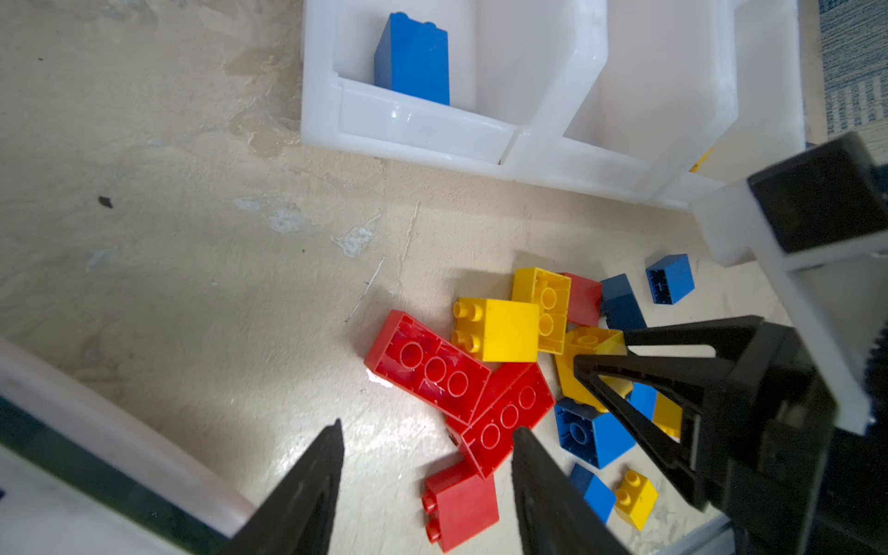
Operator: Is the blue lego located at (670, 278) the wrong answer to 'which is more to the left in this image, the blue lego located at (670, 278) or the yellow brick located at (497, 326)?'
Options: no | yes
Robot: yes
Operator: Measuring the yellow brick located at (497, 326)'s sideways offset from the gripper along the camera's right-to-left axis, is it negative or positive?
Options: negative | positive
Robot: negative
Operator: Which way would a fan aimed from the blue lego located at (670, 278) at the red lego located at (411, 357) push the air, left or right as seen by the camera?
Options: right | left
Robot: left
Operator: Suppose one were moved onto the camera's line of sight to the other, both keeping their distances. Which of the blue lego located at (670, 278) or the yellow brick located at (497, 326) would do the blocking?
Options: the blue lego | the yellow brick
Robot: the yellow brick
